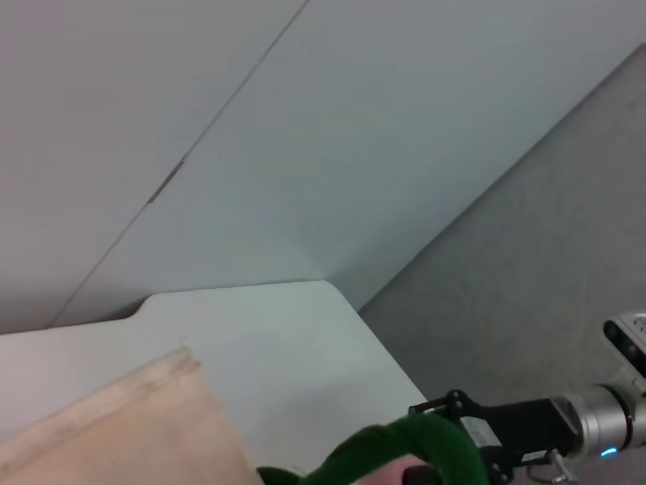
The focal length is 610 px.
The range from the camera to the point at x=307, y=455 is 57.6 centimetres.
From the camera, the point at x=342, y=128 is more distant than the point at x=28, y=220 by 17.9 centimetres.
Of the point at x=471, y=363 and the point at x=17, y=365, the one farther from the camera is the point at x=471, y=363.
From the viewpoint of this photo, the point at x=529, y=260 is 110.9 centimetres away.
The straight-line distance between the point at x=17, y=365 and the point at x=342, y=128 is 33.2 centimetres.
The segment joining the point at x=310, y=458 and the point at x=529, y=260 has a length of 68.2 centimetres.
Seen from the camera, the point at x=310, y=458 lies at a depth of 57.4 centimetres.
